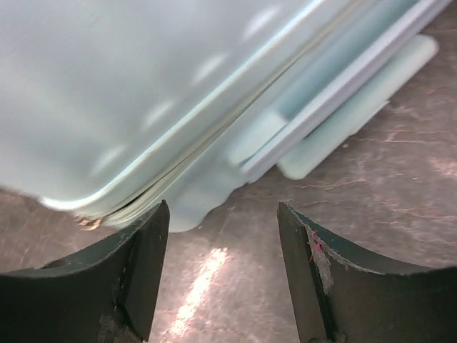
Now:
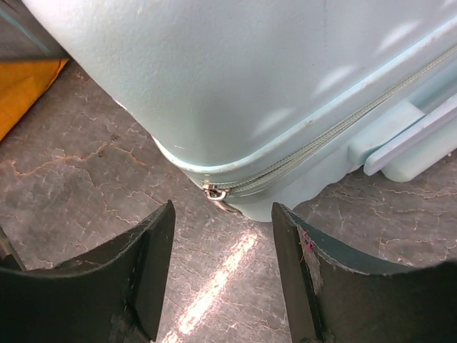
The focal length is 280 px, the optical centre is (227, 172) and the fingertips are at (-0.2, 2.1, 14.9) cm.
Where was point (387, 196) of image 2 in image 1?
[293, 192]
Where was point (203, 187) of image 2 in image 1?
[76, 221]
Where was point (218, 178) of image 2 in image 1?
[82, 212]
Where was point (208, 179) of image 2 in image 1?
[76, 214]
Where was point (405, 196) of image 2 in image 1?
[309, 189]
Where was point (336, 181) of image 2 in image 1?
[241, 185]
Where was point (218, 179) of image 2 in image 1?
[83, 213]
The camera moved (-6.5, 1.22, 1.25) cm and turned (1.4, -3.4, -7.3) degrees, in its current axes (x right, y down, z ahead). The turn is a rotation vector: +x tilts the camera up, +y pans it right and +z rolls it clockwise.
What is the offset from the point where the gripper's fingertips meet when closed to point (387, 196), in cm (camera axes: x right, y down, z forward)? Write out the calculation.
Match in image 1: (293, 192)
Lens distortion: small
With the camera's turn undone = (293, 192) rotated by (-1.4, 3.4, 7.3) degrees = (307, 209)
Parallax in x = 307 - 387 = -80 px
Pixels from centre = 307 - 227 = 80 px
Depth = (focal length × move right - pixels from centre × move ahead) / parallax = (280 × (-6.5) - 80 × 1.25) / (-80) = (-1820 - 100) / (-80) = -1920 / (-80) = 24.0 cm
Right of the camera ≈ 13.9 cm
Down from the camera ≈ 2.1 cm
Offset = (right, down, depth) - fingertips = (13.9, 2.1, 24.0) - (-0.2, 2.1, 14.9) = (14.1, 0.0, 9.1) cm
Between the fingers? no
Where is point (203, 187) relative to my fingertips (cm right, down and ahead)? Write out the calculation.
Match in image 1: (76, 221)
Lens distortion: small
With the camera's turn undone = (76, 221) rotated by (-1.4, 3.4, 7.3) degrees = (91, 208)
Parallax in x = 91 - 203 = -112 px
Pixels from centre = 91 - 227 = -136 px
Depth = (focal length × move right - pixels from centre × move ahead) / parallax = (280 × (-6.5) - (-136) × 1.25) / (-112) = (-1820 - (-170)) / (-112) = -1650 / (-112) = 14.7 cm
Right of the camera = (x - centre x) × depth / focal length = (203 - 227) × 14.7 / 280 = -1.3 cm
Down from the camera = (y - centre y) × depth / focal length = (187 - 172) × 14.7 / 280 = 0.8 cm
Offset = (right, down, depth) - fingertips = (-1.3, 0.8, 14.7) - (-0.2, 2.1, 14.9) = (-1.1, -1.3, -0.2) cm
Between the fingers? maybe
